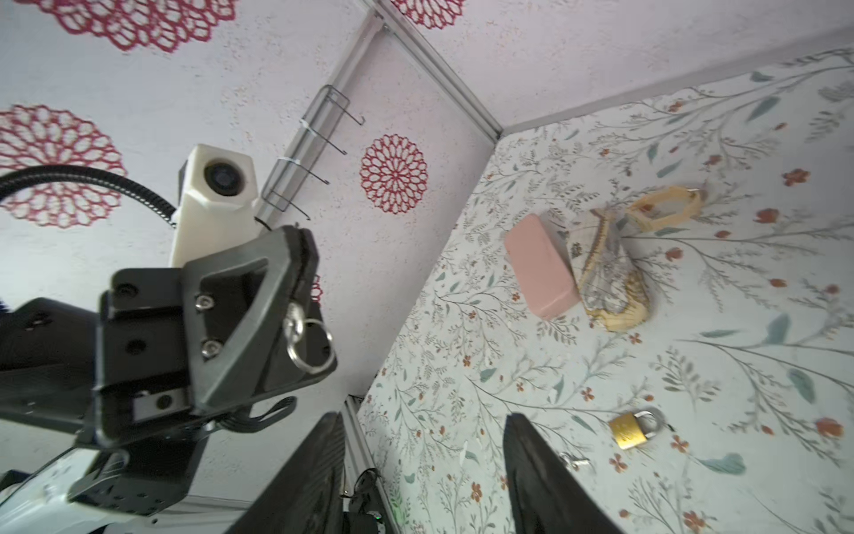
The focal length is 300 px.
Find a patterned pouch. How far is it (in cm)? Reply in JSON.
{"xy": [609, 281], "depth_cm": 32.9}
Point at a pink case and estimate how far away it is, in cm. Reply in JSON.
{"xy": [544, 275], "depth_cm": 40.6}
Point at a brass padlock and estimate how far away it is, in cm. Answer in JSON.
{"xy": [630, 436], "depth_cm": 27.6}
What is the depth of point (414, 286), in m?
0.78
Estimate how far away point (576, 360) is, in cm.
35.6
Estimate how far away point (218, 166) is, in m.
0.18
